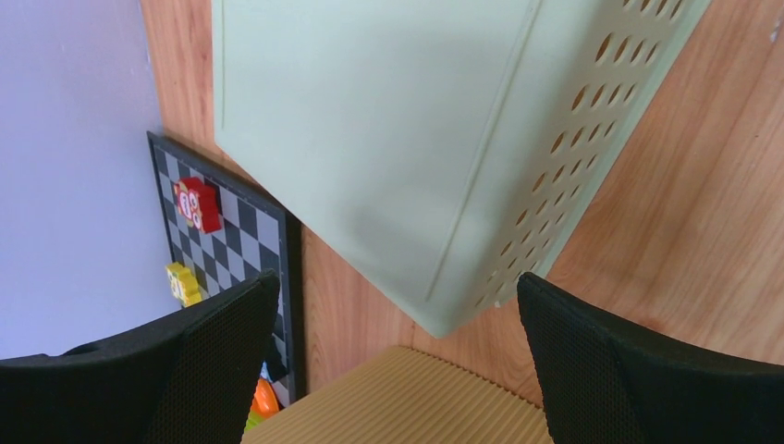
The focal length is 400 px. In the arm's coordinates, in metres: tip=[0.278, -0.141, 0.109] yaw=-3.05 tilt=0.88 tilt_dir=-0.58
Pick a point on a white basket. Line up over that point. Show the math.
White basket: at (428, 119)
Where the gripper would land: (417, 265)
Error right in the image ~ 0.003 m
Error up in the image ~ 0.056 m
Image right, in the arm's axes = (cos(yaw), sin(yaw)) = (cos(-3.05), sin(-3.05)) = (-0.996, -0.091)
Image up, in the arm's axes = (-sin(yaw), cos(yaw)) = (0.091, -0.996)
Move = error right * image right + error up * image up = 0.003 * (-0.996, -0.091) + 0.056 * (0.091, -0.996) = (0.002, -0.056) m
New position = tip + move = (0.278, -0.141) + (0.002, -0.056) = (0.280, -0.197) m
Distance to move = sqrt(0.002**2 + (-0.056)**2) = 0.056 m
Lined up before the move (within 0.02 m)? 0.056 >= 0.02, so no
